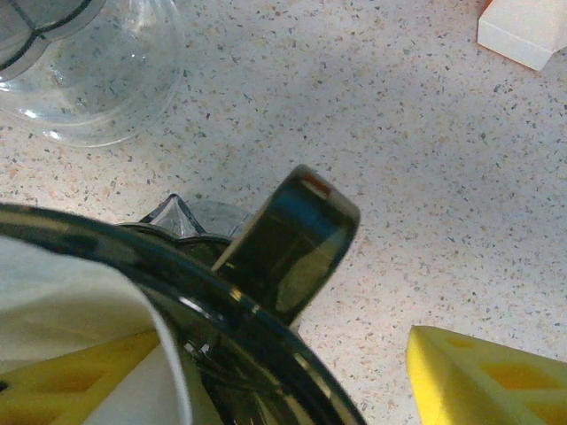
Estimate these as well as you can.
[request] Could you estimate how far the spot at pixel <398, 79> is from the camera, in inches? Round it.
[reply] 8 inches or so.
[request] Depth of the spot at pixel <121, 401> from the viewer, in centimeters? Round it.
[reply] Roughly 6 centimeters from the viewpoint.
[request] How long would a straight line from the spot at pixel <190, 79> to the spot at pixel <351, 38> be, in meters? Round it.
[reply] Somewhere around 0.10 meters.
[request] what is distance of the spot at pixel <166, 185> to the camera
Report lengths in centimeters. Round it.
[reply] Close to 21 centimeters.
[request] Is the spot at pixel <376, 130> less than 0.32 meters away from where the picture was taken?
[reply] yes
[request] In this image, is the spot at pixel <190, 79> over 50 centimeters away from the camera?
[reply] no
